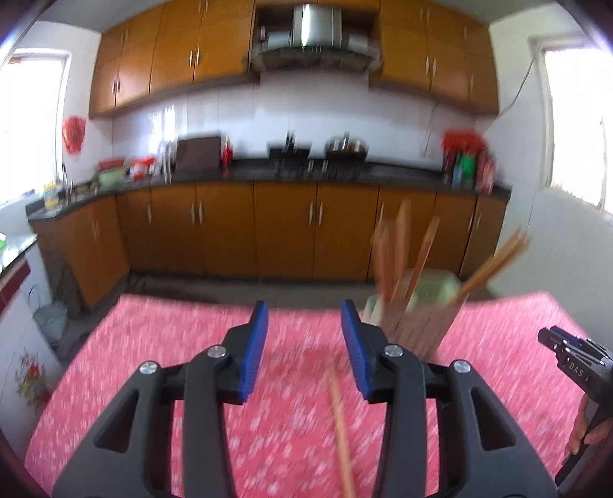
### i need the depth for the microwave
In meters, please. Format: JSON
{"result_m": null}

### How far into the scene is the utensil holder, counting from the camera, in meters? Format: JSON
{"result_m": 0.258}

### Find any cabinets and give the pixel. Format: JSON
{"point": [284, 234]}

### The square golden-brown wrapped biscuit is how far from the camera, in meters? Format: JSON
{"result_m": null}

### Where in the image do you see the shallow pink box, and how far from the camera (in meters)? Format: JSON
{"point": null, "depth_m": null}

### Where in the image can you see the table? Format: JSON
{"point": [153, 345]}

